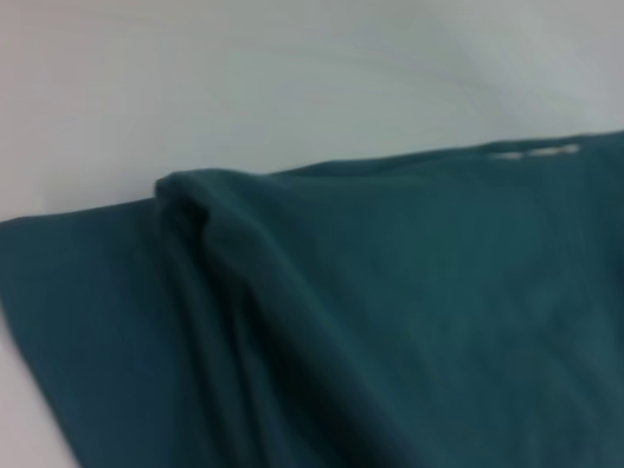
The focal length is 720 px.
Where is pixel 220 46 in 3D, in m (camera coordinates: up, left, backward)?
(0.106, 0.052, -0.411)

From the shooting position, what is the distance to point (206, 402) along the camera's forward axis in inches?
10.32

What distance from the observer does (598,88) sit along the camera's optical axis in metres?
0.614

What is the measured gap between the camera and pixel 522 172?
46.7cm

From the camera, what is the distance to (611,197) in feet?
1.631

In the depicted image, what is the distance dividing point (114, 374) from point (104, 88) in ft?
0.508

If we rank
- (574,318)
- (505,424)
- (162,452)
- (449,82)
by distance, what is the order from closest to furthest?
(162,452)
(505,424)
(574,318)
(449,82)

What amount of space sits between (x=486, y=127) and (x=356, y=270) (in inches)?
8.24

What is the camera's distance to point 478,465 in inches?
11.63

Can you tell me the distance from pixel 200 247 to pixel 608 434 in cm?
21.3

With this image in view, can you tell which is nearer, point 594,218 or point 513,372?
point 513,372

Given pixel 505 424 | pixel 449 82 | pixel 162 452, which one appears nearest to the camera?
pixel 162 452

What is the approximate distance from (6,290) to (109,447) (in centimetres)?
6.7

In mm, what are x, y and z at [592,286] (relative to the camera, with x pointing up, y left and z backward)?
(-30, -161, -419)

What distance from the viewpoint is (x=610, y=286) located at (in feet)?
1.401

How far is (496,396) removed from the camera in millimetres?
327

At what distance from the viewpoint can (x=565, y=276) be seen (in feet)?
1.356

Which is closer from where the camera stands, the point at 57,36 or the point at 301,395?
the point at 301,395

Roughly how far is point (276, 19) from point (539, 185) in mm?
196

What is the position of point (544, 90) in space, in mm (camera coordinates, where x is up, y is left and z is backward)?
(110, -177, -563)

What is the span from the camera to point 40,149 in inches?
12.04

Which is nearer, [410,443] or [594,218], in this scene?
[410,443]

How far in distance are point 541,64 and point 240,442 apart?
1.477 ft
